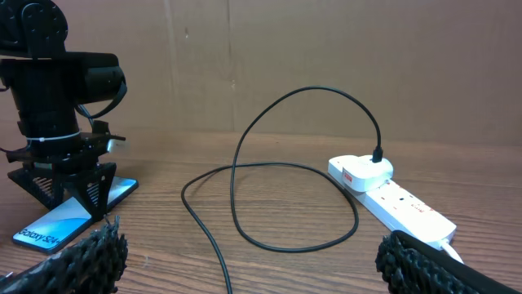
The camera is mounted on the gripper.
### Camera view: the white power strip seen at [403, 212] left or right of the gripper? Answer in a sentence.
The lateral correction needed for the white power strip seen at [403, 212] is to the right.

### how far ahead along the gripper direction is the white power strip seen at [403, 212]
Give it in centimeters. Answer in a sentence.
The forward offset of the white power strip seen at [403, 212] from the gripper's fingertips along the approach axis is 19.6 centimeters.

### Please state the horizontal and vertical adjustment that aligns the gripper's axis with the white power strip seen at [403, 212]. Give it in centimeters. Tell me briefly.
Move the gripper 18.1 centimeters right and 14.3 centimeters down.

